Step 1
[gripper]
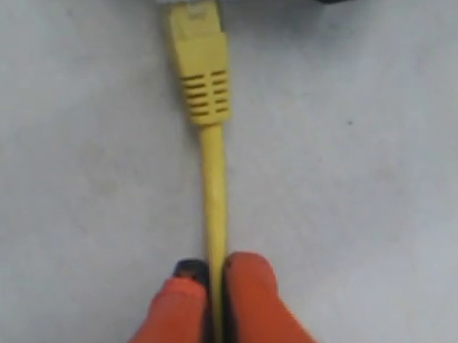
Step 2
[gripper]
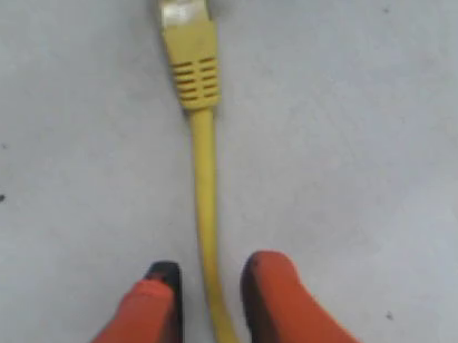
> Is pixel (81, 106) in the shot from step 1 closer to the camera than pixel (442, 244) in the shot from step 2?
yes
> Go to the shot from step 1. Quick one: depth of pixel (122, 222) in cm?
12.9
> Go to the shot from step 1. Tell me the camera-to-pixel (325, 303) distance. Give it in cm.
14.7
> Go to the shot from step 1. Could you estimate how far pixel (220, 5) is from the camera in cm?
11.4
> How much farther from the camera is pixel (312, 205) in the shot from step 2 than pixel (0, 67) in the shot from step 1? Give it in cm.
2.8
